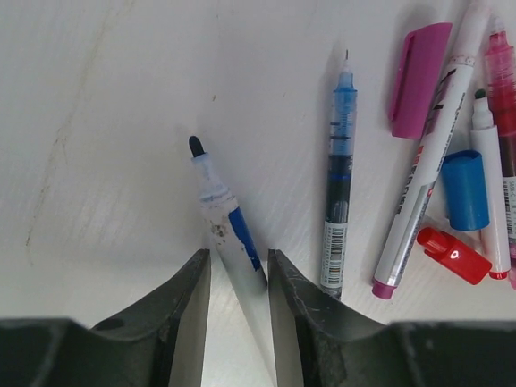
(1) Give me the depth of the small blue pen cap.
Solution: 137 millimetres
(2) Report the longest visible dimension of the small blue pen cap.
Solution: 33 millimetres
